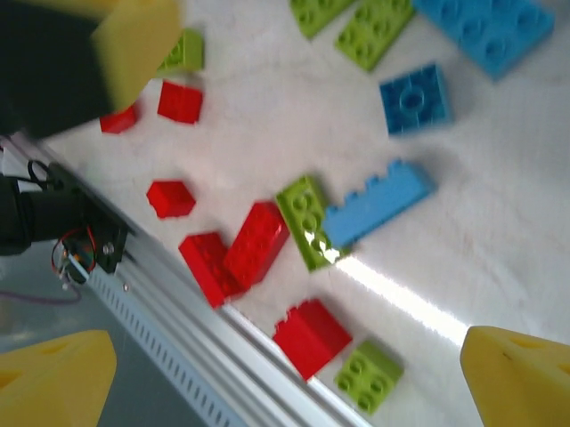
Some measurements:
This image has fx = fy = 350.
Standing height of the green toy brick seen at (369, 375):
1 inch
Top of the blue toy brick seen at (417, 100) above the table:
1 inch
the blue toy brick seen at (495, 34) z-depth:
7 inches
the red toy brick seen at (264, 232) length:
3 inches
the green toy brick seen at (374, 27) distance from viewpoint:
8 inches
